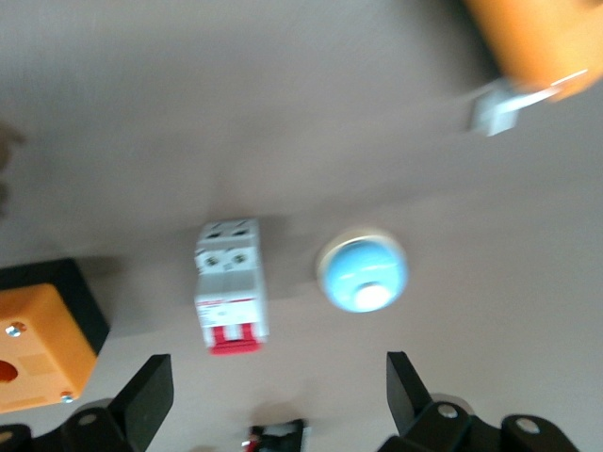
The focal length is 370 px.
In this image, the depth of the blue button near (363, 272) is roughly 10 inches.
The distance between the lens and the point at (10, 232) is 10 inches.
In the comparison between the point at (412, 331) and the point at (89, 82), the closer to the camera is the point at (89, 82).
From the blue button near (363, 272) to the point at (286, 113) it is 5 inches.
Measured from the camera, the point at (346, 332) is 13 inches away.
